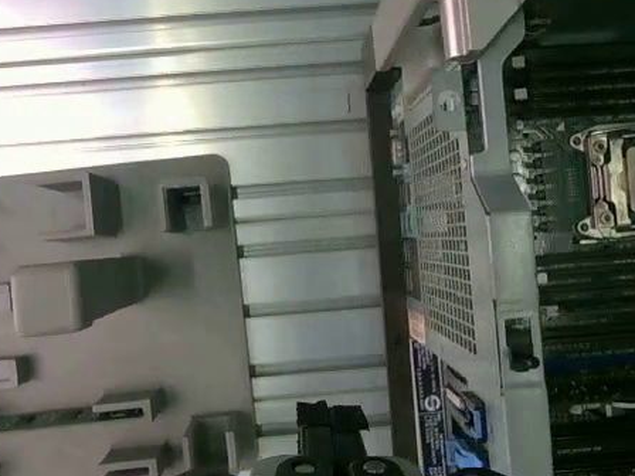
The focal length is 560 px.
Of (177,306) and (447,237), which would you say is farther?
(177,306)

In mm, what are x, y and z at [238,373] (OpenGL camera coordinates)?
(-51, -88, -368)

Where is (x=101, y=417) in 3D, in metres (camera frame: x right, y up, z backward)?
(-0.133, -0.110, -0.343)

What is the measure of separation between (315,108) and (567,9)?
0.160 meters

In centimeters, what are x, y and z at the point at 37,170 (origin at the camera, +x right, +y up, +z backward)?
(-18.7, 4.5, -36.5)

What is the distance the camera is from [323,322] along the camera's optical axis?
37.7 cm

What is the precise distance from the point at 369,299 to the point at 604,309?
15.0cm

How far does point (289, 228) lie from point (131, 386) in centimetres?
14.5

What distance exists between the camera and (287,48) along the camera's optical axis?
37.5 centimetres

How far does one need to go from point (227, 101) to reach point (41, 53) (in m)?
0.130

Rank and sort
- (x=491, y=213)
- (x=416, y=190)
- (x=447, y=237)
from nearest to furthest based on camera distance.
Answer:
(x=491, y=213)
(x=447, y=237)
(x=416, y=190)

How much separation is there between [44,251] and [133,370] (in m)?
0.097

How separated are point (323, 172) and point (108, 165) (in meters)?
0.143

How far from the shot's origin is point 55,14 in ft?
1.200

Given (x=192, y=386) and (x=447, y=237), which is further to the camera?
(x=192, y=386)

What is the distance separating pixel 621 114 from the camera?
0.368m

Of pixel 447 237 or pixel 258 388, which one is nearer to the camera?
pixel 447 237

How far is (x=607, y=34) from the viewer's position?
0.362 meters

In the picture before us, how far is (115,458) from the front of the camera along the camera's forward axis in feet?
1.142

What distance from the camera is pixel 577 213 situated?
368 mm

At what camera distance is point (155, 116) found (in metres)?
0.370

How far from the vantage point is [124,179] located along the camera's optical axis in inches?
14.28

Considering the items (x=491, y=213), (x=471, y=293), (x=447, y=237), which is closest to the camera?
(x=491, y=213)
